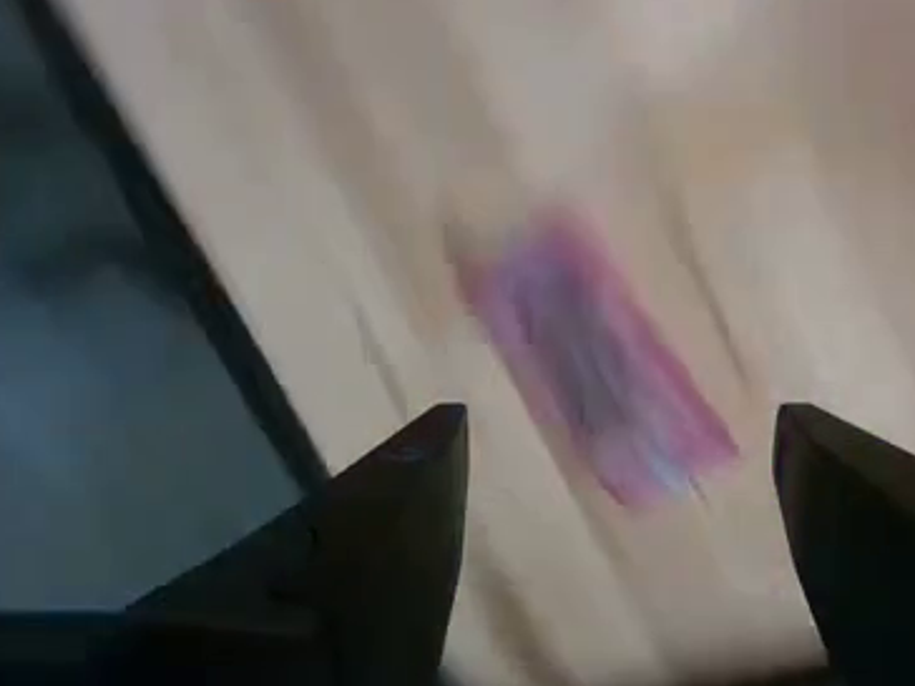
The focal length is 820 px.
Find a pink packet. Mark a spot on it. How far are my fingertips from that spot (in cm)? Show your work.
Where the fingertips would meet: at (644, 452), depth ≈ 10.9 cm
Pink packet: at (594, 365), depth ≈ 30.8 cm
Forward = object depth - fingertip depth = 30.8 - 10.9 = 19.9 cm
Right of the fingertips ≈ 0.0 cm
Down from the fingertips ≈ 0.1 cm
Straight-line distance = sqrt(forward^2 + right^2 + down^2) = sqrt(19.9^2 + 0.0^2 + 0.1^2) = 19.9 cm
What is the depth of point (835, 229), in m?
0.269
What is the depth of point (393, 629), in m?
0.071
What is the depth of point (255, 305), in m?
0.344
